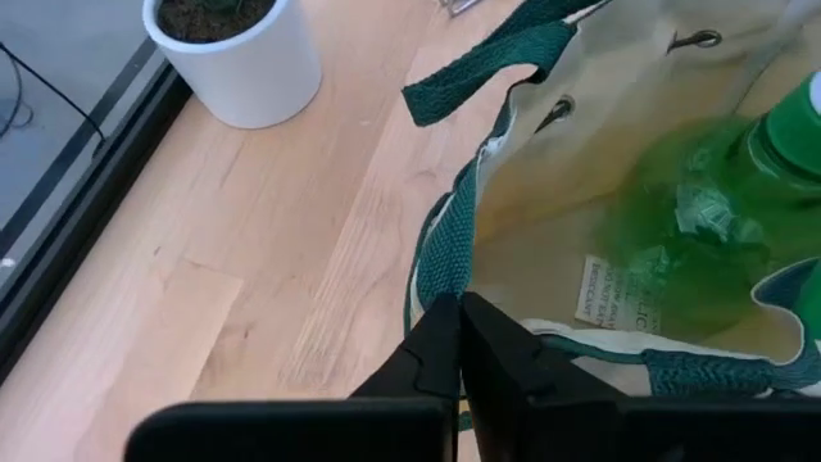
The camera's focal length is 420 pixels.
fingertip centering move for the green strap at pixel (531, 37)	Right 24 millimetres, up 68 millimetres.
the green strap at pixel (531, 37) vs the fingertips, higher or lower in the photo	Higher.
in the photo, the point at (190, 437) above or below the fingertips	Below.
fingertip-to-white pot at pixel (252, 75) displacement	Left 113 millimetres, up 61 millimetres, forward 182 millimetres.
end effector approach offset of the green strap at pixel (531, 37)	36 millimetres.
